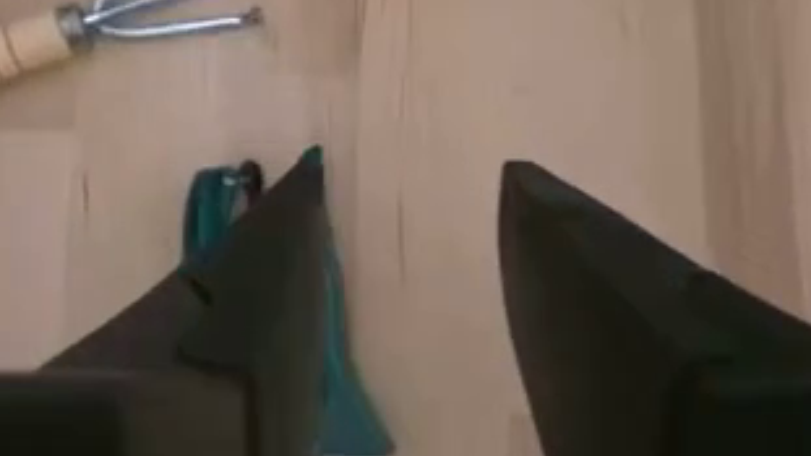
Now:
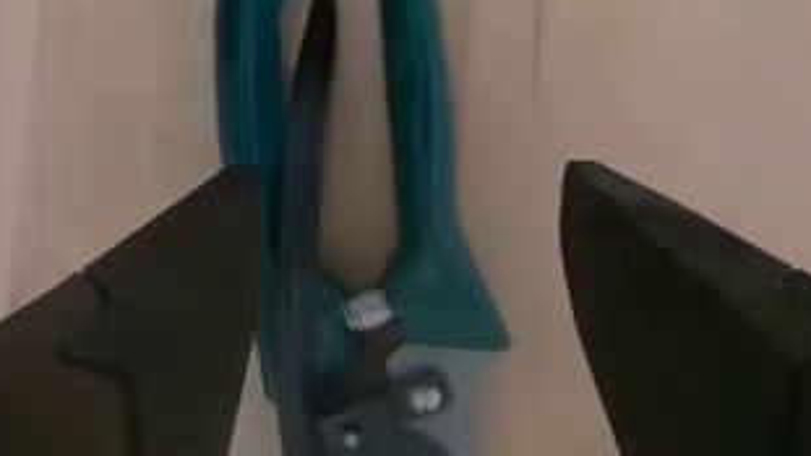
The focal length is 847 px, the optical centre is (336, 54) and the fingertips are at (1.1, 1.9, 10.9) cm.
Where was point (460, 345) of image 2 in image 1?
[360, 453]
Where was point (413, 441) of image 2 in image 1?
out of view
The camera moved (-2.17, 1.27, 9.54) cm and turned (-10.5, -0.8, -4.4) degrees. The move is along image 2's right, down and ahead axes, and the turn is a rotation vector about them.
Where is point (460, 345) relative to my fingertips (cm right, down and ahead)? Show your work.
Same point in image 1: (360, 453)
Lens distortion: small
With the camera's turn undone = (360, 453) rotated by (10.5, 0.8, 4.4) degrees = (347, 278)
Disparity in x = 347 − 460 = -113 px
Pixels from centre = 347 − 336 = 11 px
Depth = (focal length × move right − pixels from centre × move ahead) ÷ disparity = (847 × (-2.17) − 11 × 9.54) ÷ (-113) = (-1837.99 − 104.94) ÷ (-113) = -1942.93 ÷ (-113) = 17.2 cm
Right of the camera = (x − centre x) × depth ÷ focal length = (460 − 336) × 17.2 ÷ 847 = 2.5 cm
Down from the camera = (y − centre y) × depth ÷ focal length = (345 − 54) × 17.2 ÷ 847 = 5.9 cm
Offset = (right, down, depth) − fingertips = (2.5, 5.9, 17.2) − (1.1, 1.9, 10.9) = (1.4, 4.0, 6.3) cm
Between the fingers? no
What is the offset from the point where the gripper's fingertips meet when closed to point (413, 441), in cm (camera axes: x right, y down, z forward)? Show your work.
Same point in image 1: out of view, so can't triangulate
Depth by eye ≈ 16.7 cm
Right of the camera = (x − centre x) × depth ÷ focal length = (413 − 336) × 16.7 ÷ 847 = 1.5 cm
Down from the camera = (y − centre y) × depth ÷ focal length = (441 − 54) × 16.7 ÷ 847 = 7.6 cm
Offset = (right, down, depth) − fingertips = (1.5, 7.6, 16.7) − (1.1, 1.9, 10.9) = (0.4, 5.7, 5.8) cm
Between the fingers? no
